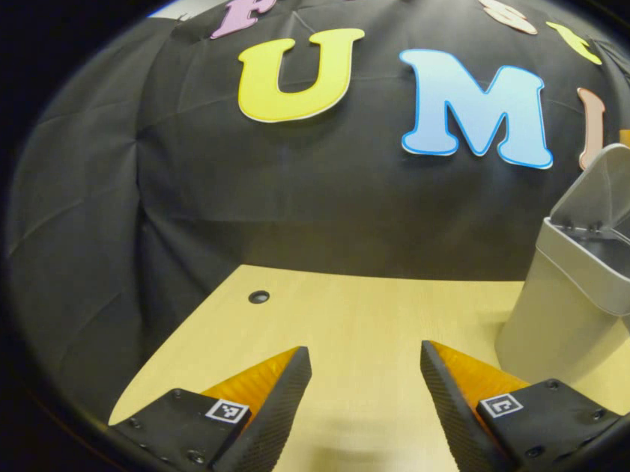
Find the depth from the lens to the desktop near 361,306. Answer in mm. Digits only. 536
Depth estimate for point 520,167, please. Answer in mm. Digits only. 383
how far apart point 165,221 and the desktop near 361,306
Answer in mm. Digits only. 731
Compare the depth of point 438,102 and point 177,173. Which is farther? point 177,173
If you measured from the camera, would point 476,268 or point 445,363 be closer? point 445,363
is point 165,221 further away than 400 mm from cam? yes
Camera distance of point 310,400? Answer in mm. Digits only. 308
